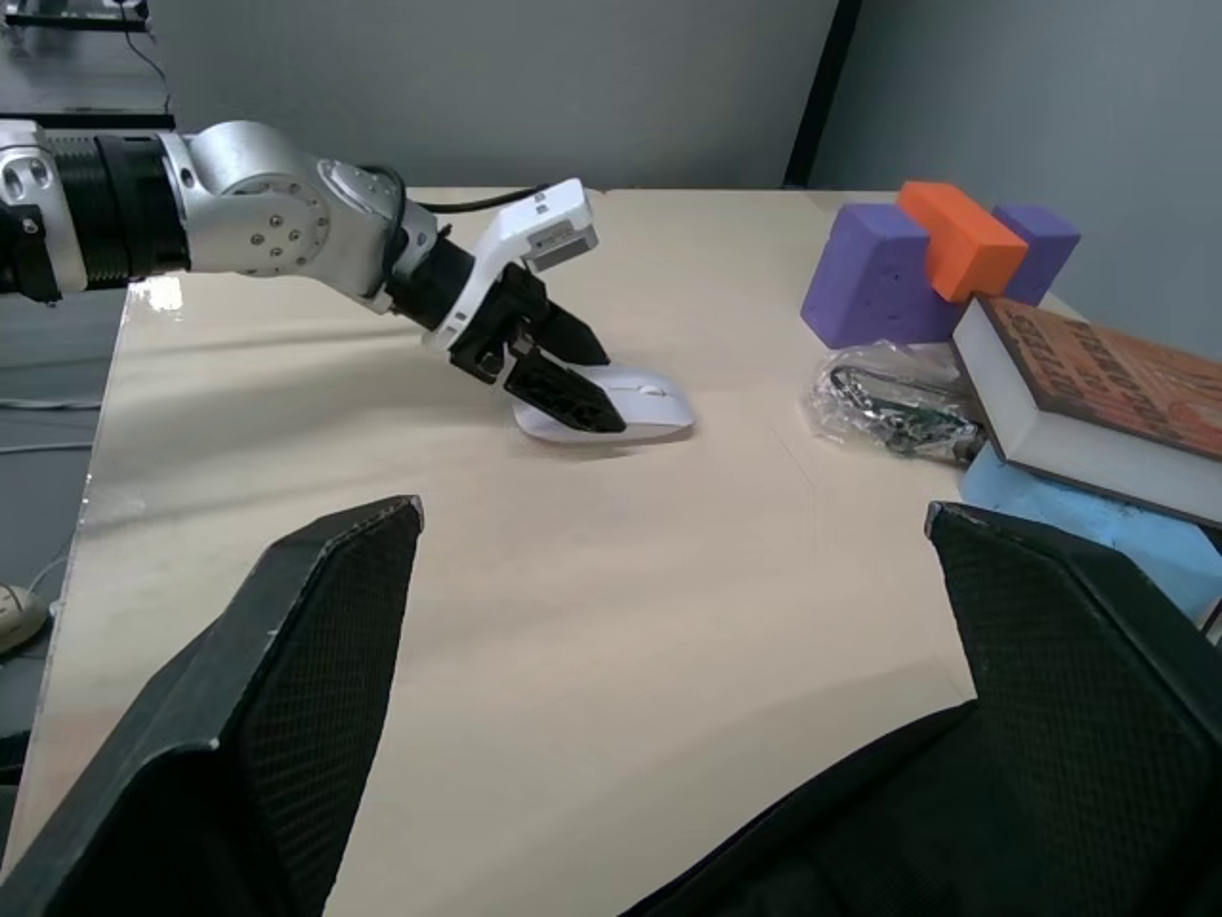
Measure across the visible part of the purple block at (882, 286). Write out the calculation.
Actual size ~ 10.0 cm
Edge pixels: (882, 205), (882, 339)
Size in the image = 339 - 205 = 134 px
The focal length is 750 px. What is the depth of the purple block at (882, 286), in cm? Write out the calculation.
Distance from the camera = focal length * actual size / size in the image = 750 * 10.0 / 134 = 56.0 cm
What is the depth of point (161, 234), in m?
0.31
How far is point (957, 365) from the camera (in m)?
0.51
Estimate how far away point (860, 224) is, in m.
0.52
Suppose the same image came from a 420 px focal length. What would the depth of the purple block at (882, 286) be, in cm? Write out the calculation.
Distance from the camera = focal length * actual size / size in the image = 420 * 10.0 / 134 = 31.3 cm
